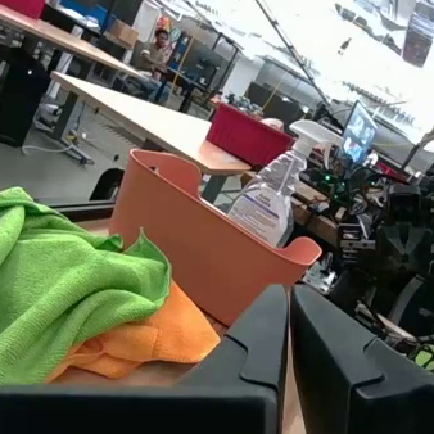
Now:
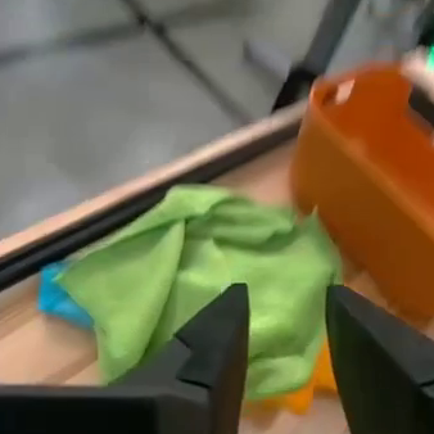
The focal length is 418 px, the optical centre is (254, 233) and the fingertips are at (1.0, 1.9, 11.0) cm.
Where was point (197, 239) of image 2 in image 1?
[32, 233]
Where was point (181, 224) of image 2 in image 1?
[21, 208]
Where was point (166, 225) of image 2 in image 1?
[5, 207]
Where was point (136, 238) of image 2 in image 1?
out of view
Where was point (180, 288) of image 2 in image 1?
[21, 250]
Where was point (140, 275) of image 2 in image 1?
out of view
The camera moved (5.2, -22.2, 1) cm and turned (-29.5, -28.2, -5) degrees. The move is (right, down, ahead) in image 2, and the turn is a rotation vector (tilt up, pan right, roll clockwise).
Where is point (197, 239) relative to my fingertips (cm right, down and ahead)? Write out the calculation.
Match in image 1: (32, 233)
Lens distortion: small
Corrected for the turn = (32, 233) rotated by (29.5, 28.2, 5) degrees = (256, -4)
Disparity in y = -4 - 239 = -243 px
Pixels from centre = -4 - 233 = -237 px
Depth = (focal length * move down - pixels from centre * move ahead) / disparity = (418 * (-22.2) - (-237) * 1) / (-243) = (-9279.6 - (-237)) / (-243) = -9042.6 / (-243) = 37.2 cm
Right of the camera = (x - centre x) * depth / focal length = (197 - 254) * 37.2 / 418 = -5.1 cm
Down from the camera = (y - centre y) * depth / focal length = (239 - 233) * 37.2 / 418 = 0.5 cm
From the fingertips = (right, down, depth) - fingertips = (-5.1, 0.5, 37.2) - (1.0, 1.9, 11.0) = (-6.1, -1.4, 26.2) cm
Between the fingers? no
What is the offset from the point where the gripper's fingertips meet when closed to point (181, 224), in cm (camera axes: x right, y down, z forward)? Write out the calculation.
Match in image 1: (21, 208)
Lens distortion: small
Corrected for the turn = (21, 208) rotated by (29.5, 28.2, 5) degrees = (245, -33)
Disparity in y = -33 - 224 = -257 px
Pixels from centre = -33 - 233 = -266 px
Depth = (focal length * move down - pixels from centre * move ahead) / disparity = (418 * (-22.2) - (-266) * 1) / (-257) = (-9279.6 - (-266)) / (-257) = -9013.6 / (-257) = 35.1 cm
Right of the camera = (x - centre x) * depth / focal length = (181 - 254) * 35.1 / 418 = -6.1 cm
Down from the camera = (y - centre y) * depth / focal length = (224 - 233) * 35.1 / 418 = -0.8 cm
From the fingertips = (right, down, depth) - fingertips = (-6.1, -0.8, 35.1) - (1.0, 1.9, 11.0) = (-7.1, -2.7, 24.1) cm
Between the fingers? no
